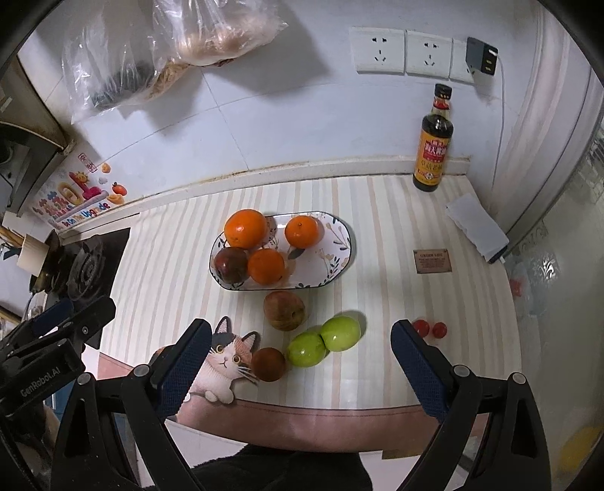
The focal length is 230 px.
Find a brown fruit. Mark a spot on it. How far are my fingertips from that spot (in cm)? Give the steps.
Where the fingertips would meet: pixel (302, 321), depth ≈ 12.9 cm
Brown fruit: pixel (284, 307), depth ≈ 33.8 cm
Ahead = object depth − fingertip depth = 33.8 − 12.9 = 20.9 cm
Right of the fingertips ≈ -2.5 cm
Down from the fingertips ≈ 3.8 cm
Straight-line distance = √(ahead² + right² + down²) = √(20.9² + (-2.5)² + 3.8²) = 21.4 cm
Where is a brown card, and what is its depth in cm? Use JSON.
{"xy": [429, 260], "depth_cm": 38.6}
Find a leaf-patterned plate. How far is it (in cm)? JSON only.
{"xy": [315, 266], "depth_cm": 41.7}
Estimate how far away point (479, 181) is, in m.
0.43
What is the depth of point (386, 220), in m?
0.44
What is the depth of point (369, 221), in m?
0.45
